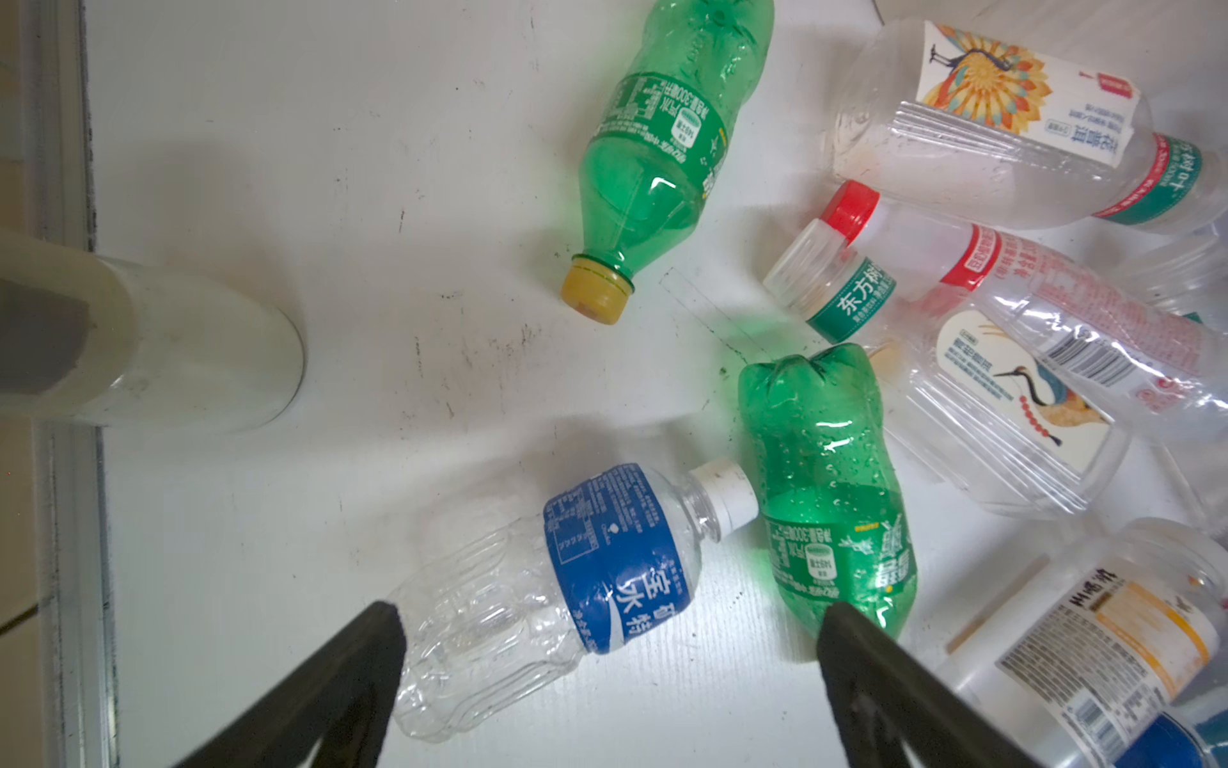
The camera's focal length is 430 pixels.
[request] narrower than 4 centimeters, the yellow cap located at (598,289)?
[reply] yes
[request] Calculate the distance from the yellow cap located at (598,289) to the green yellow-capped plastic bottle located at (659,145). Give it in centimeters.
[reply] 6.0 centimeters
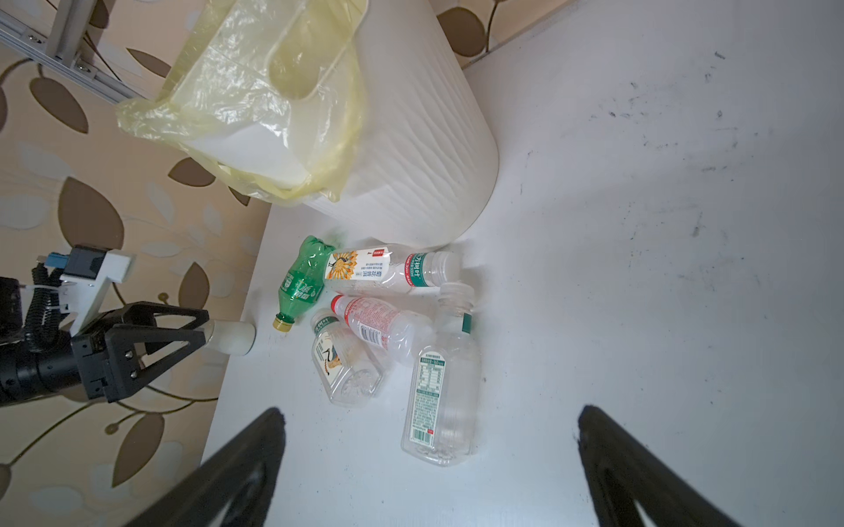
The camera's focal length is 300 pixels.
[request] narrower than 10 centimeters, the green bottle located at (300,290)?
[reply] yes
